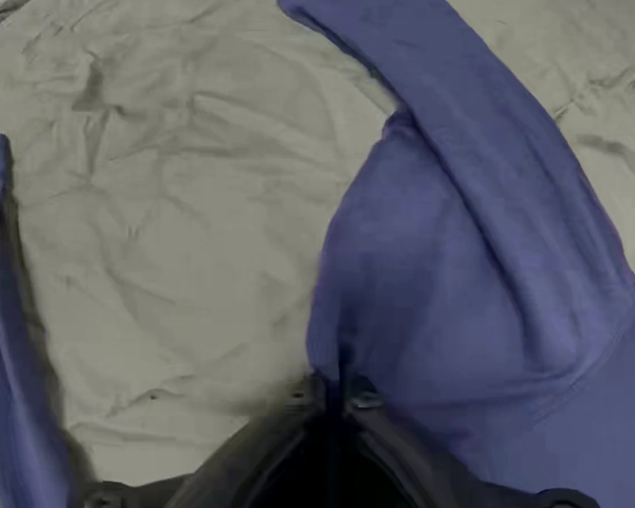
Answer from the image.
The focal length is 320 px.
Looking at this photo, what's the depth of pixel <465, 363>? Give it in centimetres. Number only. 11.9
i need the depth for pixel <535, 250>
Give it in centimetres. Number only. 12.3
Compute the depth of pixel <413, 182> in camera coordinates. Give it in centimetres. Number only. 13.7
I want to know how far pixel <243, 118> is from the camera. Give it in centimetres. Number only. 15.8
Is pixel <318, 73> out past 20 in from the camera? No
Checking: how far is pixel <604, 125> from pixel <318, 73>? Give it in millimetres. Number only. 207
